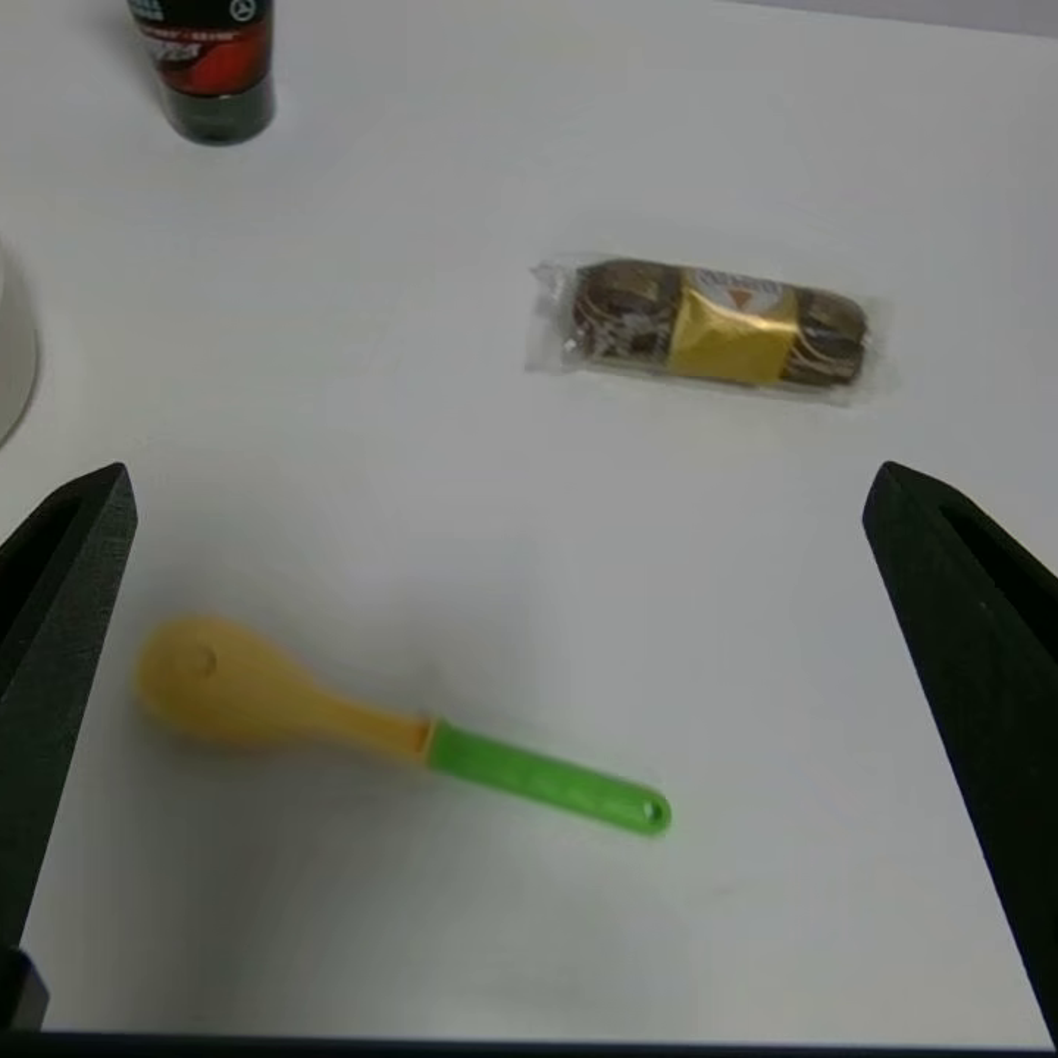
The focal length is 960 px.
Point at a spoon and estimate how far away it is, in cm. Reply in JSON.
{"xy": [378, 728], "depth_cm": 30.0}
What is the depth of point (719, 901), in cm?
28.7
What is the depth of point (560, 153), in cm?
42.0
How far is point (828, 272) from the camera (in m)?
0.40
